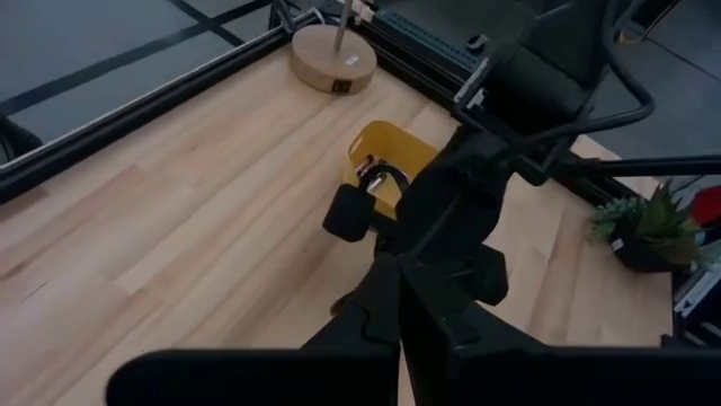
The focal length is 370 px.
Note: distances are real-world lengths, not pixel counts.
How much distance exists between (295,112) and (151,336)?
0.335 metres

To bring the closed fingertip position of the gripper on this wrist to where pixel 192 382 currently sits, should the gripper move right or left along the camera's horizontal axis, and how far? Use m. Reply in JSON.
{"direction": "left", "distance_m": 0.027}

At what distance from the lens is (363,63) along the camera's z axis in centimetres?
58.3

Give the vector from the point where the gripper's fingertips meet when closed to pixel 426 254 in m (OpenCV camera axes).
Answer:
(0.032, 0.013, 0.134)

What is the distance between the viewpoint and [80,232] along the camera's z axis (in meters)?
0.350

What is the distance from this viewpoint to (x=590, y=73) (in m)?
0.249

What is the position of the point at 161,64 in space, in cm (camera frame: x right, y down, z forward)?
(-90.6, -63.6, 162.9)

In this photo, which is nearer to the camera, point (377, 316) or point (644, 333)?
point (377, 316)

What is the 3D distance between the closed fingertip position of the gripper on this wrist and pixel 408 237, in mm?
139

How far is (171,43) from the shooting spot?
1.722 meters

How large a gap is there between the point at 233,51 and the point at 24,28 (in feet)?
5.410

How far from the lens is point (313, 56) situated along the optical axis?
1.827 feet

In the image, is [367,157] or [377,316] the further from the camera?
[367,157]

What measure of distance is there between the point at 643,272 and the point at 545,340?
0.235 meters

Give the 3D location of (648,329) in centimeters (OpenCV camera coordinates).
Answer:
(39.0, 16.9, 49.3)

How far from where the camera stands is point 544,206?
1.868 feet

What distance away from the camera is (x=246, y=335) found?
1.131 ft

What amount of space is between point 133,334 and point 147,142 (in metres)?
0.221

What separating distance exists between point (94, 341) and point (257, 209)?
0.629 ft

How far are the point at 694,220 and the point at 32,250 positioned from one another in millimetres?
765

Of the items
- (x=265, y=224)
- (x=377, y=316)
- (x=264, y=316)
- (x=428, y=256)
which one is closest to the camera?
(x=377, y=316)

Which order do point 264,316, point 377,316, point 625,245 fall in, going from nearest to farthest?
1. point 377,316
2. point 264,316
3. point 625,245

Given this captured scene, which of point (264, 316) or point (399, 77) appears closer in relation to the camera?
point (264, 316)

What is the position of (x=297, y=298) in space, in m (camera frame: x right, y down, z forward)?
(-0.067, 0.095, 0.378)

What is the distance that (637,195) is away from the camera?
24.35 inches

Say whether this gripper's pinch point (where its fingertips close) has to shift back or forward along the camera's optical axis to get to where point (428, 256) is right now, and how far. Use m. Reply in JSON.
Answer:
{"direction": "forward", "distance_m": 0.133}

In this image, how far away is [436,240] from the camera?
0.240 m
